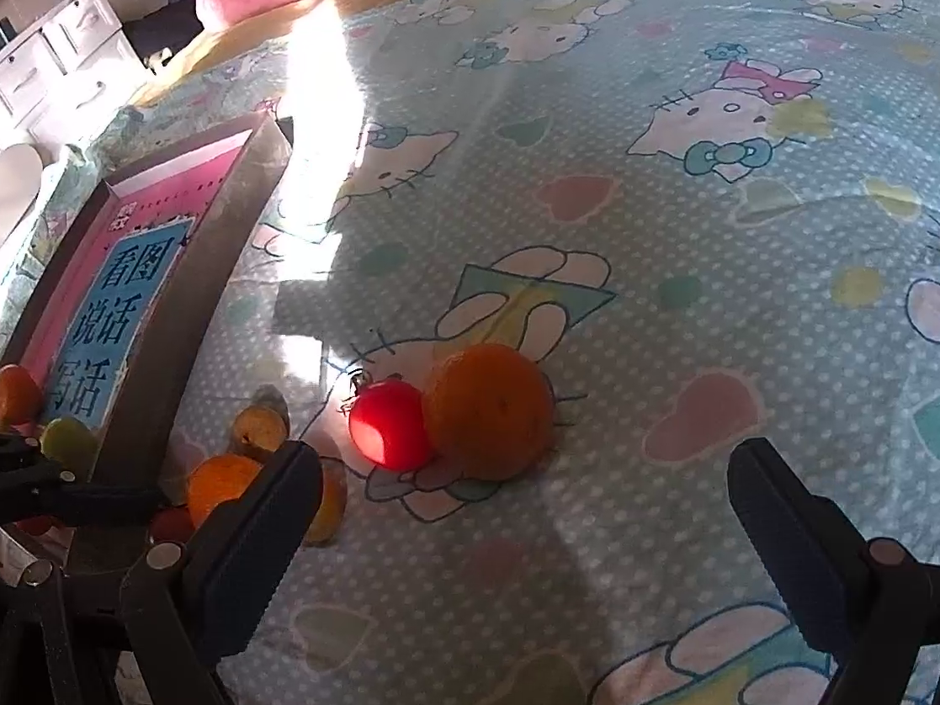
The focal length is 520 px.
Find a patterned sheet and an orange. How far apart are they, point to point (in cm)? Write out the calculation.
Patterned sheet: at (817, 204), depth: about 18.7 cm
Orange: at (485, 401), depth: about 14.9 cm
Gap in the image plane: about 14.8 cm
Depth gap = 18.7 - 14.9 = 3.8 cm
Distance = sqrt(gap in the image plane^2 + depth gap^2) = sqrt(14.8^2 + 3.8^2) = 15.3 cm
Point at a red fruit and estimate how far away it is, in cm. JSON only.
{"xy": [387, 428], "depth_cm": 16.2}
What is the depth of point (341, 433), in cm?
18.6
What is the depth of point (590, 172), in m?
0.23
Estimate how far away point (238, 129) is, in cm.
31.3
